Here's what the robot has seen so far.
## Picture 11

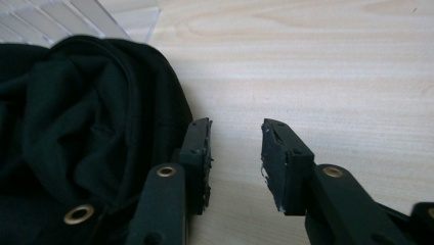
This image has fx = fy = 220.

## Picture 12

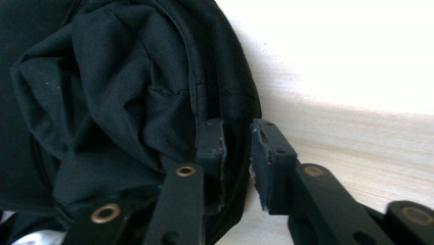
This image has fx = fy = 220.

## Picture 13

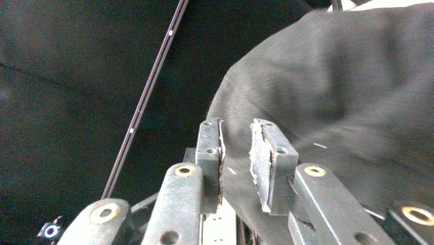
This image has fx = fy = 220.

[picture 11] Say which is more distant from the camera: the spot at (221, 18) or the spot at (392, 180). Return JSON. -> {"estimate": "spot at (221, 18)"}
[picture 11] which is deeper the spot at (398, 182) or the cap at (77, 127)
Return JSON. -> {"estimate": "cap at (77, 127)"}
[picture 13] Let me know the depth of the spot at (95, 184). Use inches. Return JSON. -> {"estimate_in": 47.7}
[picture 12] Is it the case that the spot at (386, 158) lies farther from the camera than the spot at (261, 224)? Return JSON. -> {"estimate": false}
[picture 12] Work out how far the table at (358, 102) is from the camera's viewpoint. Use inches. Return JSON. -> {"estimate_in": 5.4}
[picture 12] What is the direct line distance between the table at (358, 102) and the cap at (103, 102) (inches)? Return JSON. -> {"estimate_in": 6.6}
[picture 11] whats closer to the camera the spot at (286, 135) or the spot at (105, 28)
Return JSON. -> {"estimate": "spot at (286, 135)"}
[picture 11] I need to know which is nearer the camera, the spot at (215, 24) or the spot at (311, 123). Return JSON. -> {"estimate": "spot at (311, 123)"}
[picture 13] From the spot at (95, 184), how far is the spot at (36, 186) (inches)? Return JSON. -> {"estimate_in": 11.1}
